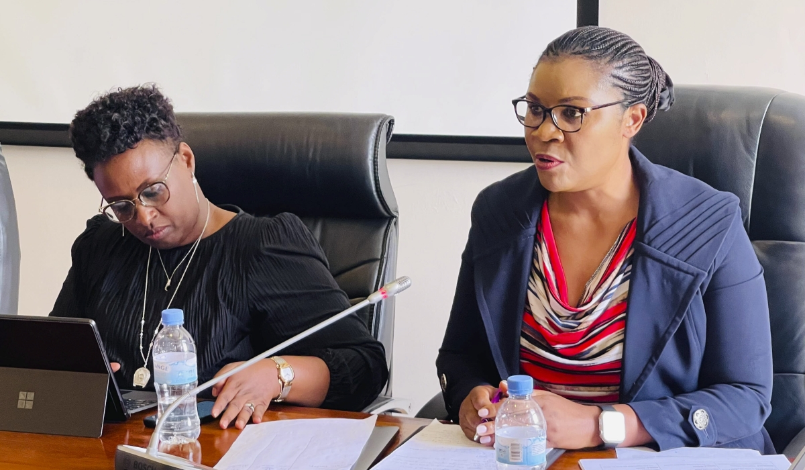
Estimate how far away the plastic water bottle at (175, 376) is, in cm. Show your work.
Edge pixels: (170, 308), (180, 444)
Real size: about 21.2 cm
Size in pixels = sqrt((180 - 170)^2 + (444 - 308)^2) = 136 px
Focal length: about 2280 px
Distance = focal length * real size / size in pixels = 2280 * 21.2 / 136 = 355.4 cm
